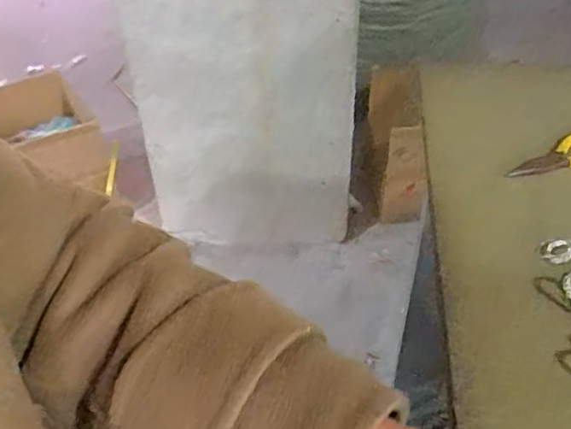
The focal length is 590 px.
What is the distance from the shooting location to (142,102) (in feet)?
4.067

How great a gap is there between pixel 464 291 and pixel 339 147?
0.814 metres

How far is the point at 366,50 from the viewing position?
1565mm

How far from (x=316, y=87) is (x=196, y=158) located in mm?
342

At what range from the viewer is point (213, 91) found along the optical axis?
1.169m

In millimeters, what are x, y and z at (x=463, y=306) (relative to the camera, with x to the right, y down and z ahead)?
(124, 64, 402)

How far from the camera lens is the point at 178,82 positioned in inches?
46.49

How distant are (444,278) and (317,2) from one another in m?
0.700

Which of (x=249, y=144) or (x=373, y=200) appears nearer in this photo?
(x=249, y=144)

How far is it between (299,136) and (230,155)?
17.1 cm

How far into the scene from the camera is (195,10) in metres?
0.991

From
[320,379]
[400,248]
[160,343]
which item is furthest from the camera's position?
[400,248]

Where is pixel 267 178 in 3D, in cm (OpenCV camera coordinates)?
(-3.9, -8.0, 130.1)

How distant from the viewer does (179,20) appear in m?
1.005

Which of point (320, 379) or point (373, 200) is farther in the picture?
point (373, 200)

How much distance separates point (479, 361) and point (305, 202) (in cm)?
95.6

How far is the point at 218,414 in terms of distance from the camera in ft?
0.777

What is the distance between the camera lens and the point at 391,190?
55.25 inches

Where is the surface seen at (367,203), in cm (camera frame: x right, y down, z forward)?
(21.6, -2.8, 153.8)

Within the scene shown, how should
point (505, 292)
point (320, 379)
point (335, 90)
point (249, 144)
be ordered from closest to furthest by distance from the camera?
point (320, 379) → point (505, 292) → point (335, 90) → point (249, 144)

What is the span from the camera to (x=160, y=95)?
1213 millimetres

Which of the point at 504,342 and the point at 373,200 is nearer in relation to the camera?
the point at 504,342

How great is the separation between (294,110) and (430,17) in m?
0.545
